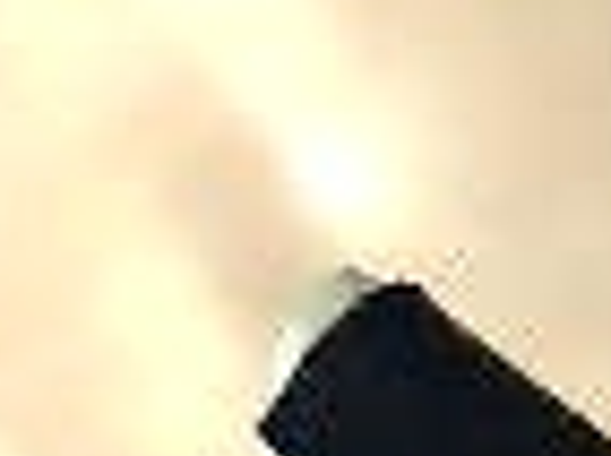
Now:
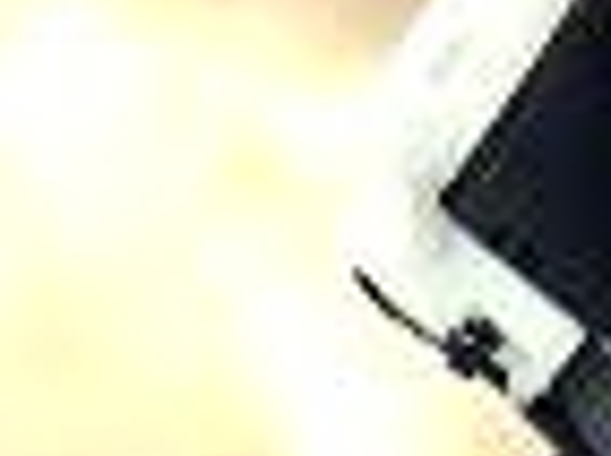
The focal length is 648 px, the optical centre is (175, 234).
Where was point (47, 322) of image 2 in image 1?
out of view
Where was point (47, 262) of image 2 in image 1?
out of view
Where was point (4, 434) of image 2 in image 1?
out of view
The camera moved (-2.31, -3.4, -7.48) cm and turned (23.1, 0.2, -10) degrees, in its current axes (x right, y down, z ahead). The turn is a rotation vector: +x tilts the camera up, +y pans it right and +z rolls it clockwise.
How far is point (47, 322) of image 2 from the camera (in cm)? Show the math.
Same point in image 1: out of view, so can't triangulate
Depth ≈ 34.3 cm
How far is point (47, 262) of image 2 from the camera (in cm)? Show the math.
Same point in image 1: out of view, so can't triangulate
Depth ≈ 33.8 cm
